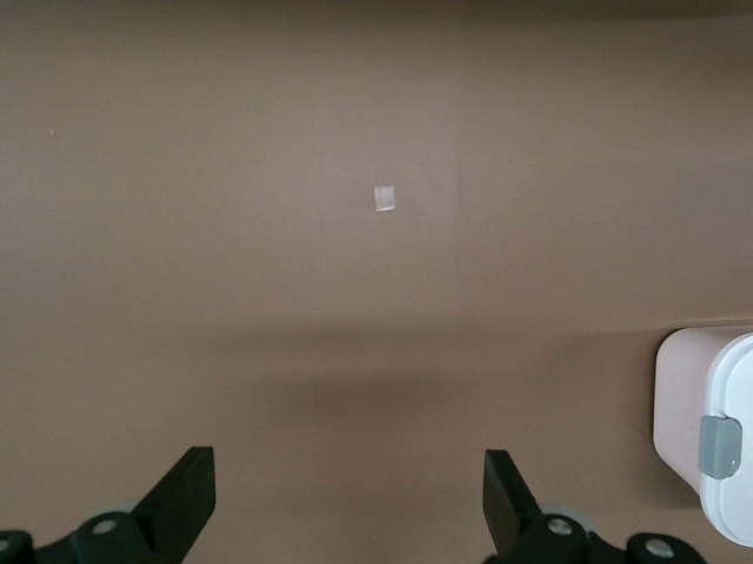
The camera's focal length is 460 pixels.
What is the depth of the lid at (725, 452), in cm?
50.9
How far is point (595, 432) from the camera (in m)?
0.623
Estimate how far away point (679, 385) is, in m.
0.553
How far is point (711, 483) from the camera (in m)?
0.485
